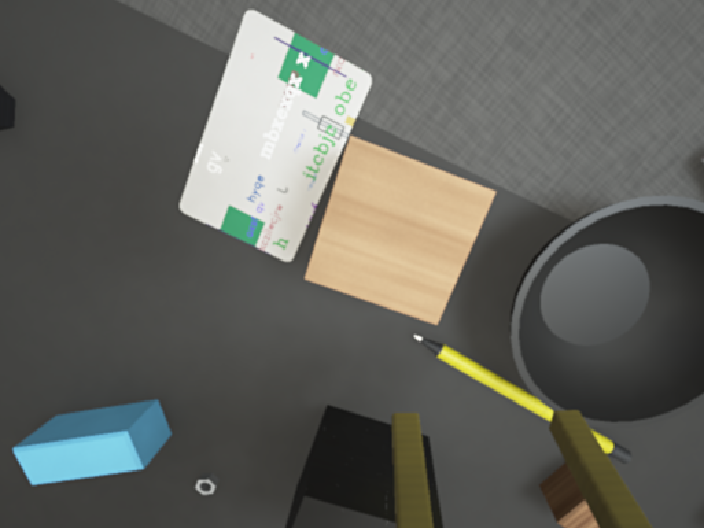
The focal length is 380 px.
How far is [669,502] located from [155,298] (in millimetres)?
292

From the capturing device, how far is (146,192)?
17.3 cm

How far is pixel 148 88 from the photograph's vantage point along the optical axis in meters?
0.16

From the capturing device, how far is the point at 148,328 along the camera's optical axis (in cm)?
19.0

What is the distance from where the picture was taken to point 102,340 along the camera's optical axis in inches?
7.63

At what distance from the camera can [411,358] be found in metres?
0.18

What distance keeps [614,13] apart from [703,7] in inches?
1.31

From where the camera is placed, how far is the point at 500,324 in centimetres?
17.3

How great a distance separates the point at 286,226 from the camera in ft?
0.56

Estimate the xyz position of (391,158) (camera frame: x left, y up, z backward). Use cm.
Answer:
(-1.2, 3.2, -11.4)

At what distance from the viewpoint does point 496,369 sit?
0.18 metres

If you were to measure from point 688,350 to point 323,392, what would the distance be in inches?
6.53

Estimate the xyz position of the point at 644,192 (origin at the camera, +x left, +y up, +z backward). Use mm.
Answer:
(-126, 30, -154)

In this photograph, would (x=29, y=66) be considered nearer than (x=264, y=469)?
Yes

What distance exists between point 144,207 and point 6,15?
84 millimetres

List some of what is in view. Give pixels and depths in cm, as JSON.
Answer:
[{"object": "cube", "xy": [346, 520], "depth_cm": 13.9}, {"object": "card", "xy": [273, 136], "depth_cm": 16.1}, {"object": "nut", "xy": [203, 483], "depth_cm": 21.0}, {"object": "bowl", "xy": [638, 310], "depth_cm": 16.2}, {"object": "pen", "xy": [512, 391], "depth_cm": 17.4}, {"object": "block", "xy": [397, 231], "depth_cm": 11.9}]
